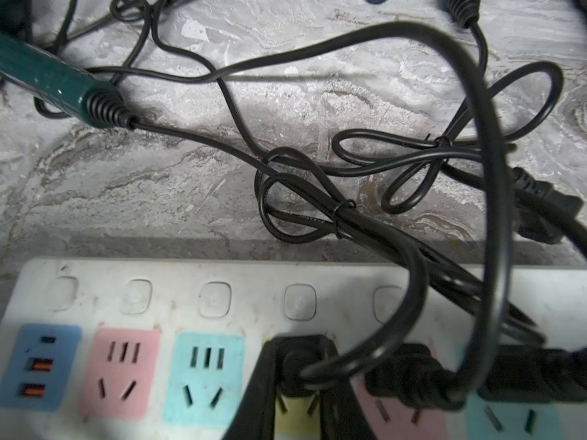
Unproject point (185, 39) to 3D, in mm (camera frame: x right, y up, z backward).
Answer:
(-94, 147, -214)

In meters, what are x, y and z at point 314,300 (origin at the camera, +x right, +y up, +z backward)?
(0.010, -0.035, -0.115)

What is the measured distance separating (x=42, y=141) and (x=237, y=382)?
0.743 ft

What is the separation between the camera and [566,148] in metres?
0.153

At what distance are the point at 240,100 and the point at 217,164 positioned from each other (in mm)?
53

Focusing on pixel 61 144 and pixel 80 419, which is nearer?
pixel 80 419

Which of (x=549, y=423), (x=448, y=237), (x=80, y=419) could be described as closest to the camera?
(x=549, y=423)

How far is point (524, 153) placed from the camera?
15.5 centimetres

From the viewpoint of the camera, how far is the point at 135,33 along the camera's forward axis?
222 millimetres

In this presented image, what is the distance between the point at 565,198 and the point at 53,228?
31.1 cm

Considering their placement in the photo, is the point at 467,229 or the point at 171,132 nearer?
the point at 467,229

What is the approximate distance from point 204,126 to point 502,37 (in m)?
0.239

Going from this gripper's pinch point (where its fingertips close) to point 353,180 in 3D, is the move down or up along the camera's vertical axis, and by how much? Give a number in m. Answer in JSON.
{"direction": "up", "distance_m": 0.073}

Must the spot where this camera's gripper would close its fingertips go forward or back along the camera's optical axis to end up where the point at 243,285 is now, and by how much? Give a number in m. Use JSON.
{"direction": "forward", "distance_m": 0.025}

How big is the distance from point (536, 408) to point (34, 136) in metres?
0.337

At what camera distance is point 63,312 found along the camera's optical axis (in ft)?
0.406

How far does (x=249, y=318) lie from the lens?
11.6 centimetres

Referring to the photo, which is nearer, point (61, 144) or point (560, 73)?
point (560, 73)

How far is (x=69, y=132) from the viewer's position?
0.195m

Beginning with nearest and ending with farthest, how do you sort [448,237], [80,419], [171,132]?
[80,419] < [448,237] < [171,132]

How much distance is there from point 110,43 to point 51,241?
168mm

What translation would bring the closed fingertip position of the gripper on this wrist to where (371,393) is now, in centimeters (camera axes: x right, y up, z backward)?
(2.8, -1.6, -0.3)

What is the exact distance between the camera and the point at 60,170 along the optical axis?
185 millimetres

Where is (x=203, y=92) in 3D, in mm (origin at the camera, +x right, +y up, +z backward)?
(-71, 94, -195)

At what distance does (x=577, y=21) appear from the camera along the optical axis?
180 millimetres

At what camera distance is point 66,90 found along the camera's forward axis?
167 mm

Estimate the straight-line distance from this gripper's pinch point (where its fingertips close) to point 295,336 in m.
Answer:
0.011
